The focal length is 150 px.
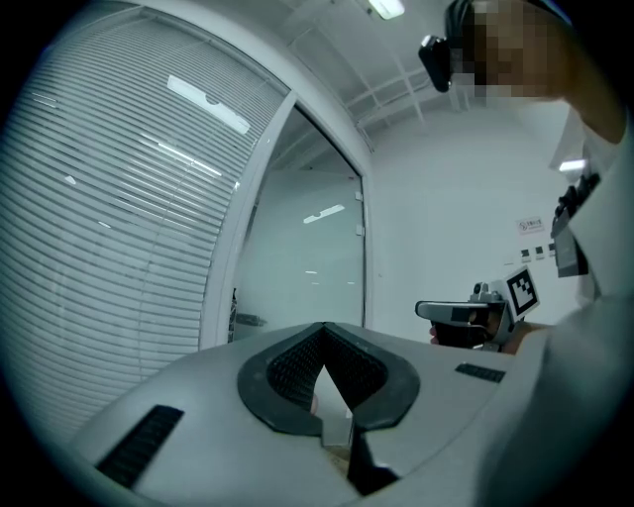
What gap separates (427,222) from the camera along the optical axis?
1.12 m

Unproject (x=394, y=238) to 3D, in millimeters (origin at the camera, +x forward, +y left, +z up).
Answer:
(1281, -709, 135)

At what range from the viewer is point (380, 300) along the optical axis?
115.8 cm

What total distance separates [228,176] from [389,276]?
1281mm

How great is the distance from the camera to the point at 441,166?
1138 millimetres

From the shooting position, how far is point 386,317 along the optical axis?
1.10 meters

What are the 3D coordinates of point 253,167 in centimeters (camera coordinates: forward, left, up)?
(39.6, 19.4, 25.7)

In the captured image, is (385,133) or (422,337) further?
(385,133)

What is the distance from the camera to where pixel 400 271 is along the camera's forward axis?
115.5cm

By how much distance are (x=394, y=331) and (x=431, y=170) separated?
157.5cm

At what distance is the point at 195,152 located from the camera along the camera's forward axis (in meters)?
0.27

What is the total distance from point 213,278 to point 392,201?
161.6 centimetres

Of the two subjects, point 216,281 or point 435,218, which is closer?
point 216,281

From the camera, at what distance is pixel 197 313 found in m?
0.27

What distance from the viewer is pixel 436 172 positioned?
45.69 inches

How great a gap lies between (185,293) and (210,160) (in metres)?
0.33

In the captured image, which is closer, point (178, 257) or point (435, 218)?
point (178, 257)

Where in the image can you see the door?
(307,266)
